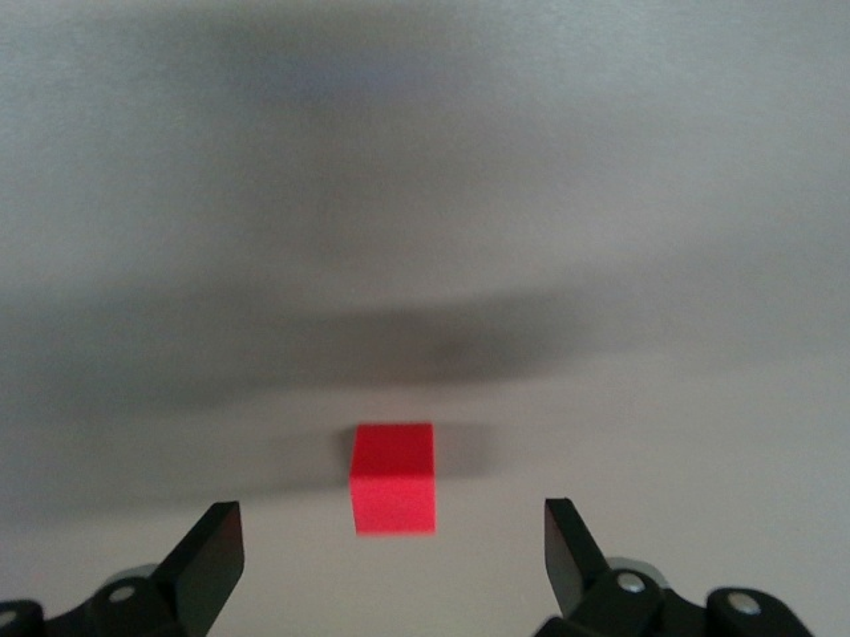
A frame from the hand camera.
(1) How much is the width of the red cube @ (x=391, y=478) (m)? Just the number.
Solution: 0.035
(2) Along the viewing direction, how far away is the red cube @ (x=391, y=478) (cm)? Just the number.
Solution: 21.2
